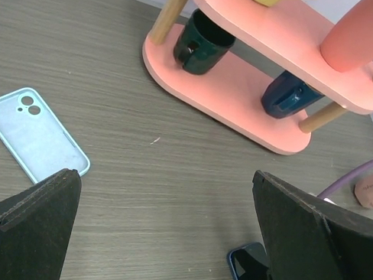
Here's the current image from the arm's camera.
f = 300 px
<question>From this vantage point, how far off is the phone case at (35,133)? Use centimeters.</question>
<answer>It's roughly 39.8 cm from the lens.</answer>
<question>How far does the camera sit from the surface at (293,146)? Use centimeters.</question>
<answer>It's roughly 60.4 cm from the lens.</answer>
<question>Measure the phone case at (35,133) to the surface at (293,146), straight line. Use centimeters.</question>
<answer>Just about 46.6 cm.</answer>
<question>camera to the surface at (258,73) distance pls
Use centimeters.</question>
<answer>Roughly 66.1 cm.</answer>
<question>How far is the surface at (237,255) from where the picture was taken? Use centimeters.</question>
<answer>Depth: 46.0 cm.</answer>
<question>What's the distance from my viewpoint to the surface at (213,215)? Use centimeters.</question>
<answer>Its depth is about 47.9 cm.</answer>
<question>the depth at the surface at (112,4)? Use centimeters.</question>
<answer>Around 58.5 cm.</answer>
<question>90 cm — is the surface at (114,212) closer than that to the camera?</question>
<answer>yep</answer>
